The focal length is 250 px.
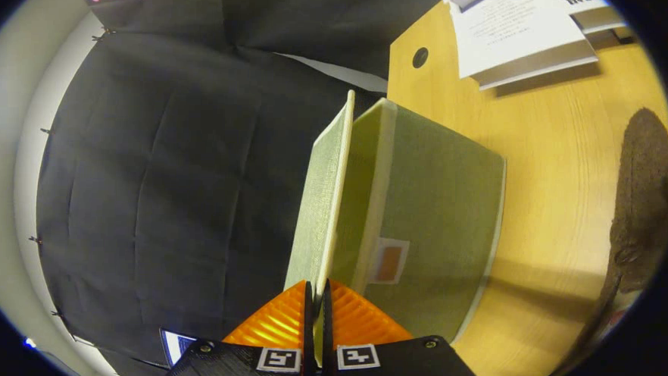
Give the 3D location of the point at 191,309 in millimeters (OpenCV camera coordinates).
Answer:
(-561, 569, 764)

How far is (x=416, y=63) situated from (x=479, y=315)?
1.831 ft

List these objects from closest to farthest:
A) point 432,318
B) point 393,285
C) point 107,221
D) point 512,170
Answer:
point 393,285, point 432,318, point 512,170, point 107,221

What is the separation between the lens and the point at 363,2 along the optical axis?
471 millimetres

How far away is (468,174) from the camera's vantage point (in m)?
0.208

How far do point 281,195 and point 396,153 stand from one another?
29.35 inches

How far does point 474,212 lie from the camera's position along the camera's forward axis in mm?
212

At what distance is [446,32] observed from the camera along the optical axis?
14.75 inches

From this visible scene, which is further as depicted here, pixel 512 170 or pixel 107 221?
pixel 107 221

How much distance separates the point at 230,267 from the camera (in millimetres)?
821

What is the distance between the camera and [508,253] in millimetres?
211

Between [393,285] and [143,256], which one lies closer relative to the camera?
[393,285]

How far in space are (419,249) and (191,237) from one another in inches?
33.61

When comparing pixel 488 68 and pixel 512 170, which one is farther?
pixel 512 170

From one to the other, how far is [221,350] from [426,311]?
19.1 centimetres

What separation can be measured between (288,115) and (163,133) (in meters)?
0.496

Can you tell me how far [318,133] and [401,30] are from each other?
0.519m

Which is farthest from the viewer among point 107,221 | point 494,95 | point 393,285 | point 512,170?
point 107,221

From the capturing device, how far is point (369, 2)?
466 millimetres

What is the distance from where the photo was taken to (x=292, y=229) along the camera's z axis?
0.889m

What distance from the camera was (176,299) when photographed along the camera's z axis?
2.457 feet

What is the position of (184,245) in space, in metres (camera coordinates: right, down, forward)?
(-0.546, 0.251, 0.776)

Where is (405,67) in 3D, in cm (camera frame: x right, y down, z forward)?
(18.4, -34.3, 53.5)
